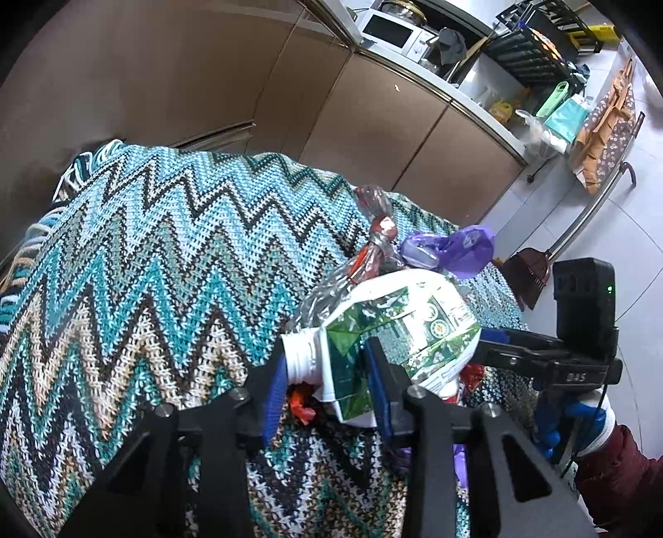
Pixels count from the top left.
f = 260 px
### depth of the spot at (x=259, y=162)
24.9 cm

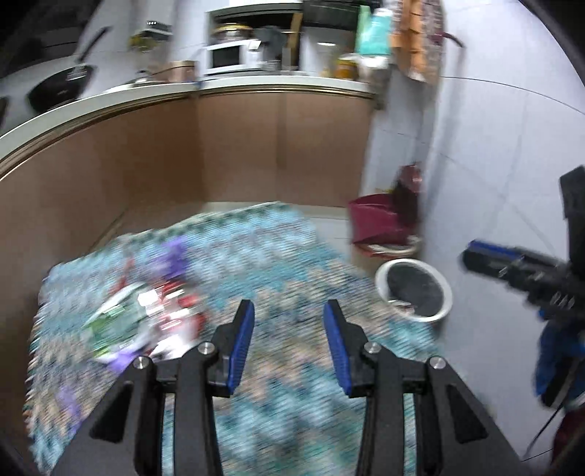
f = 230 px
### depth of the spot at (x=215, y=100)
91.1 cm

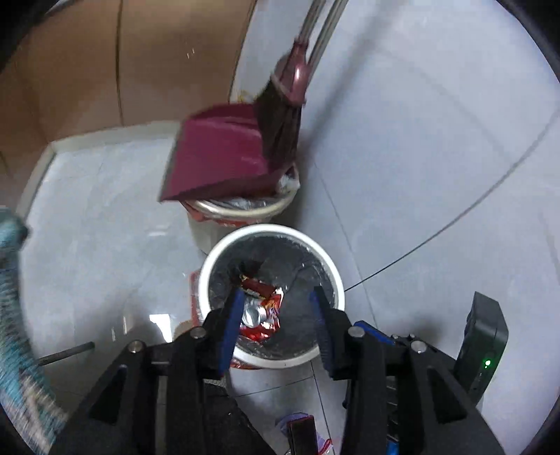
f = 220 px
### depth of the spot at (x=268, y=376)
48.9 cm

